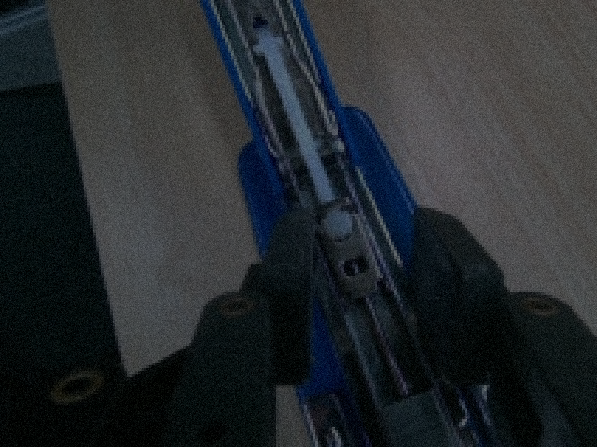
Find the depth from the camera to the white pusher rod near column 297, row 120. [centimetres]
9.9 cm
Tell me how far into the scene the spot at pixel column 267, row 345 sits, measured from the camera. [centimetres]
6.1 cm
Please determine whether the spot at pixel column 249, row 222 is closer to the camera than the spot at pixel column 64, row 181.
yes
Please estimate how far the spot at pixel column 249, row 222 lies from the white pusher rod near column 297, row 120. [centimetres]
5.4 cm
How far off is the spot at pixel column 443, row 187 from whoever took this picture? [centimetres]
13.5 cm
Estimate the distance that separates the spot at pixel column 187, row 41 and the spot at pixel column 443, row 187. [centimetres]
11.9 cm
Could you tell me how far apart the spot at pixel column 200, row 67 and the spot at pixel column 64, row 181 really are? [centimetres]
10.3 cm
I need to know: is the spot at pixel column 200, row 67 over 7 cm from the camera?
yes
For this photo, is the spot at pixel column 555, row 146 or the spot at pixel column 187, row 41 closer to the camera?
the spot at pixel column 555, row 146
